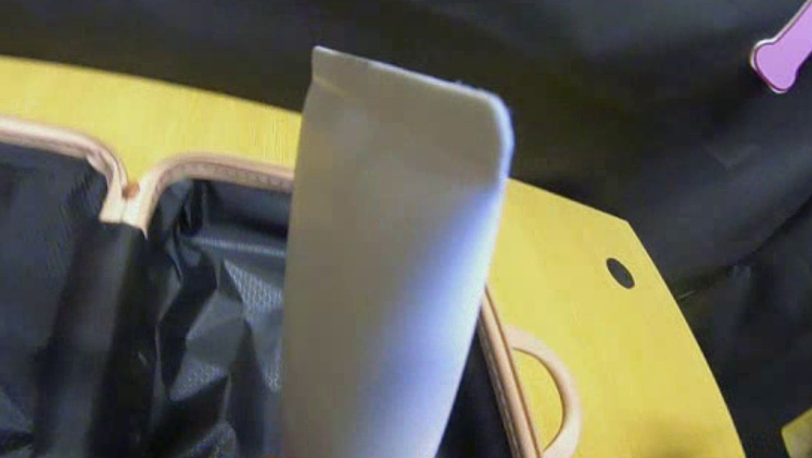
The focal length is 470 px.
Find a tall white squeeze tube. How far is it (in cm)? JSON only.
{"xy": [406, 146], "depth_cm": 6.2}
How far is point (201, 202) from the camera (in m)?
0.284
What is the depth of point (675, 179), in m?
0.578
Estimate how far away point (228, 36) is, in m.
0.378
